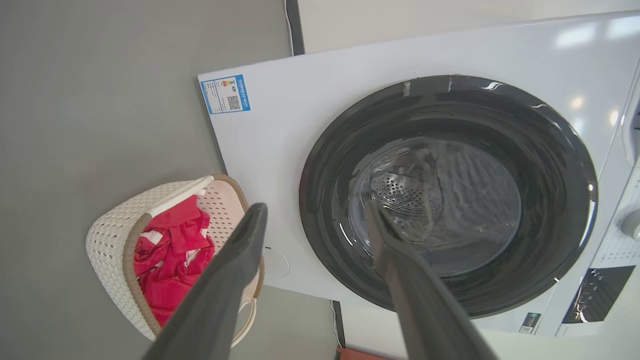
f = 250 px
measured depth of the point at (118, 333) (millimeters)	383
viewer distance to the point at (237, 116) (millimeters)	479
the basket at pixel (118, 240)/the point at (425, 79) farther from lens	point at (425, 79)
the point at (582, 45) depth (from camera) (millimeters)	297
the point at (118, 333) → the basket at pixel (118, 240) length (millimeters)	218
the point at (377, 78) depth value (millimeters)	382
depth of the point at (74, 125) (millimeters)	317
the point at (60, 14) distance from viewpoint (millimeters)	288
